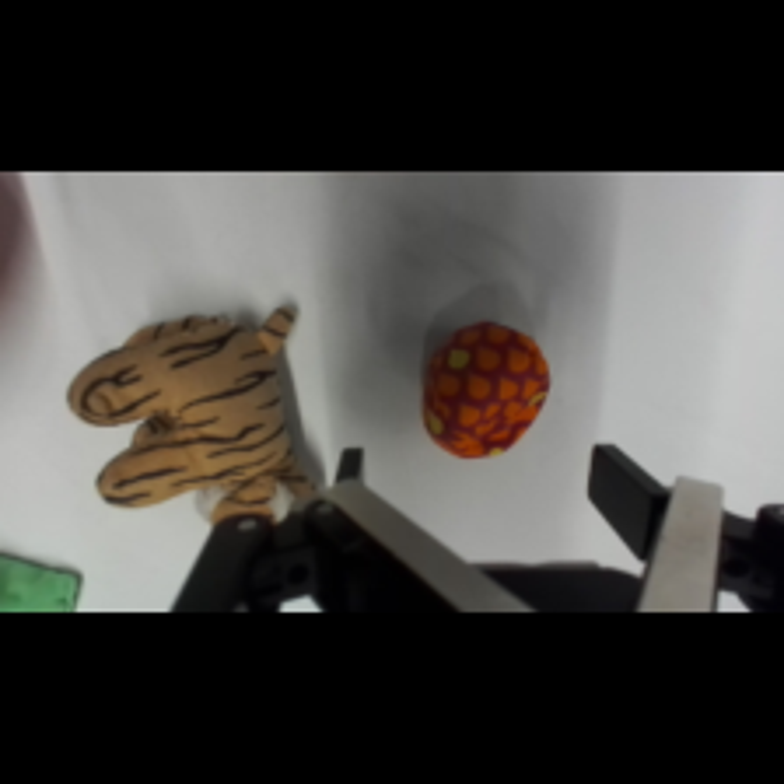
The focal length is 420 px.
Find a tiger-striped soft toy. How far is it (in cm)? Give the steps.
Pixel: (204, 393)
Edge pixels: (177, 324), (197, 487)
Size in the image = sqrt((197 - 177)**2 + (487 - 324)**2) = 164 px
Physical size ~ 7.3 cm
Depth = focal length * physical size / size in the image = 420 * 7.3 / 164 = 18.7 cm
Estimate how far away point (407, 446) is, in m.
0.250
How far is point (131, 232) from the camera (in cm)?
21.5
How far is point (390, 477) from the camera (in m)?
0.256
